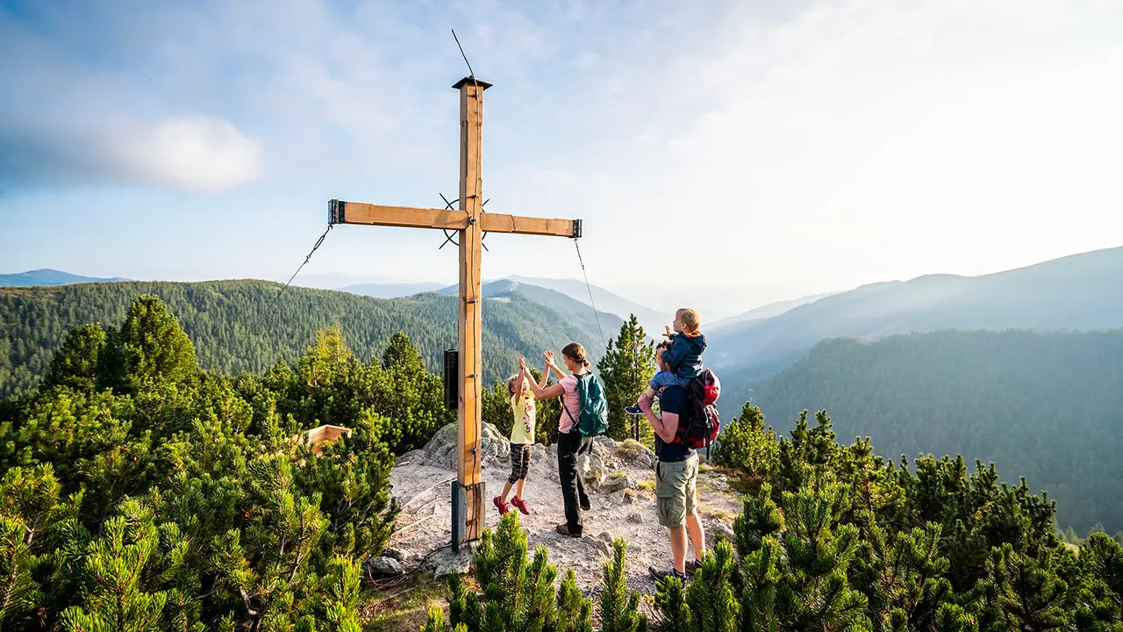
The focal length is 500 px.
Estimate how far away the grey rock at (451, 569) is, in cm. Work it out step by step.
Endpoints: (433, 571), (470, 564)
True size: about 34.9 cm
Size in the image = sqrt((470 - 433)^2 + (571 - 564)^2) = 38 px
Distance from the camera = focal length * true size / size in the image = 500 * 34.9 / 38 = 459.2 cm
